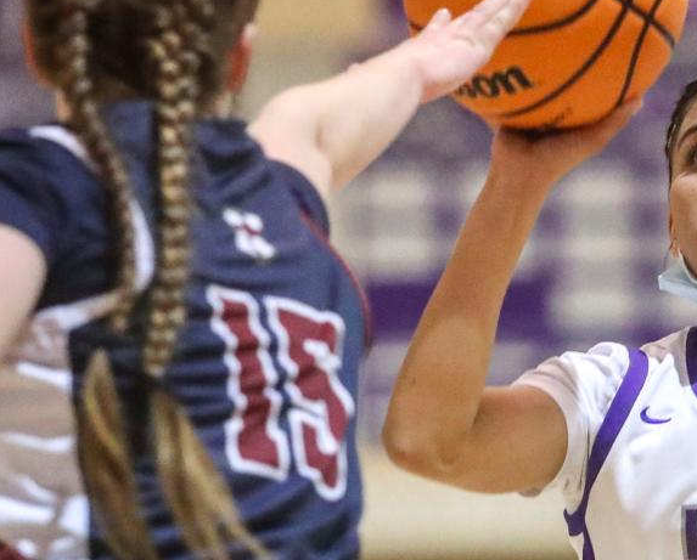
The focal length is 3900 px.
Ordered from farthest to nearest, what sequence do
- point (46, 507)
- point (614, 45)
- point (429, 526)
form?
1. point (429, 526)
2. point (614, 45)
3. point (46, 507)

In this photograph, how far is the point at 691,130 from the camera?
6456 millimetres

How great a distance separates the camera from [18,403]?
424cm

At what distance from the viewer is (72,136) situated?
4372 mm

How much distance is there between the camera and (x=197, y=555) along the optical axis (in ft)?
14.0

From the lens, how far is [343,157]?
4957 mm

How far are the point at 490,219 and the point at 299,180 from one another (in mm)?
1628

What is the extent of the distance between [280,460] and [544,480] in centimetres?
200

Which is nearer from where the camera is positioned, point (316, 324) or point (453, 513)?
point (316, 324)

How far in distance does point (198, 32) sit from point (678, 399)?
2.00 meters

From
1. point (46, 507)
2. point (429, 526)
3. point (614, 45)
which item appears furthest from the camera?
point (429, 526)

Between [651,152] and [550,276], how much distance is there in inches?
29.1

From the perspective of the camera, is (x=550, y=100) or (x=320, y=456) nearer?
(x=320, y=456)

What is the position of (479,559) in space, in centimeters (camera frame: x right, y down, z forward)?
(60, 127, 1766)

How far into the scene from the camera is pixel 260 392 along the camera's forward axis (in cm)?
440

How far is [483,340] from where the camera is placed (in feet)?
20.6

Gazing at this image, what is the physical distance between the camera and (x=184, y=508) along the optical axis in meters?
4.27

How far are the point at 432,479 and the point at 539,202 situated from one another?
490 millimetres

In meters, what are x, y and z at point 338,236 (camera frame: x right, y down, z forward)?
(-0.05, -0.20, 18.03)

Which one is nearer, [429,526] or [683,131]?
[683,131]

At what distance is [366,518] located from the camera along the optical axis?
17459 mm

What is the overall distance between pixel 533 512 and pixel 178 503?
526 inches

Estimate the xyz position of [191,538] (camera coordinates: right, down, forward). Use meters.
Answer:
(-0.17, 0.28, 4.27)
